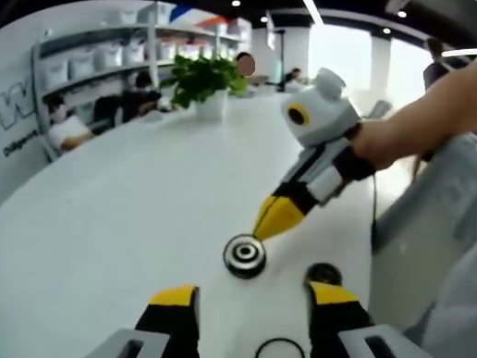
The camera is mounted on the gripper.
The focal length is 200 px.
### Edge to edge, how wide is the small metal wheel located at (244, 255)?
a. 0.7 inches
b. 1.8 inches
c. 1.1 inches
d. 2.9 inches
b. 1.8 inches

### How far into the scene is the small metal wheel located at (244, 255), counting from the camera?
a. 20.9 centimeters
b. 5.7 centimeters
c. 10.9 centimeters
a. 20.9 centimeters

